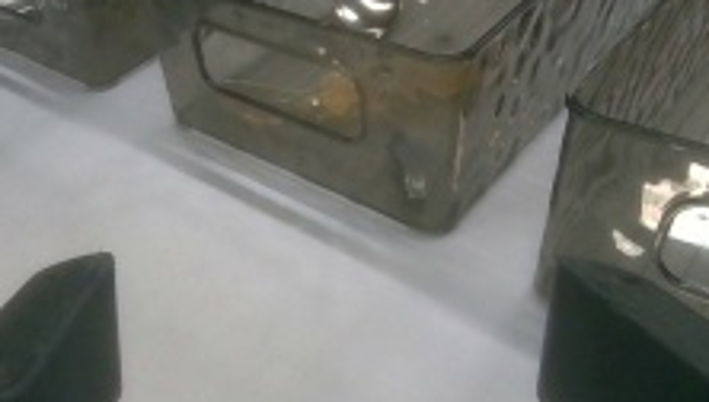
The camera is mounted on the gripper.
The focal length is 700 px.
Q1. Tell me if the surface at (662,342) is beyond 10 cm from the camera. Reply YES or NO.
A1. NO

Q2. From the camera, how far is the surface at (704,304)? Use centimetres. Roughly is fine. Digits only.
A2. 20

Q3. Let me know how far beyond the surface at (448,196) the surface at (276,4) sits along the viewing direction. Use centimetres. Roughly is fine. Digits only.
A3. 11

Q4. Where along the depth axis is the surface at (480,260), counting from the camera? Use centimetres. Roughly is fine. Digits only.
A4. 26

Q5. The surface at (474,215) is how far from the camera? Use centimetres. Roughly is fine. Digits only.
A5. 28

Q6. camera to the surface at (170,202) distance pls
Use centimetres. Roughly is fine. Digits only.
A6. 29

